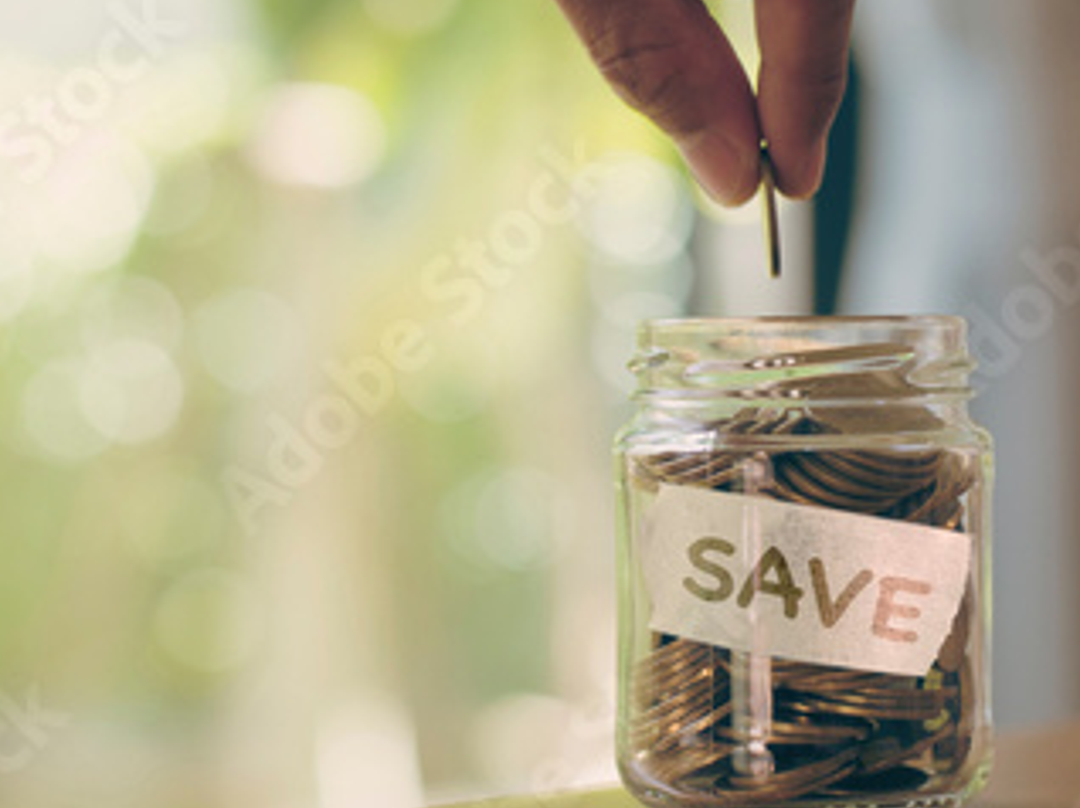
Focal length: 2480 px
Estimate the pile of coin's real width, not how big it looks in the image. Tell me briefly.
Around 58 mm, I'd say.
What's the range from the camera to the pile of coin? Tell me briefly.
438 mm, roughly.
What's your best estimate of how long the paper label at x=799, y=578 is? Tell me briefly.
Somewhere around 58 mm.
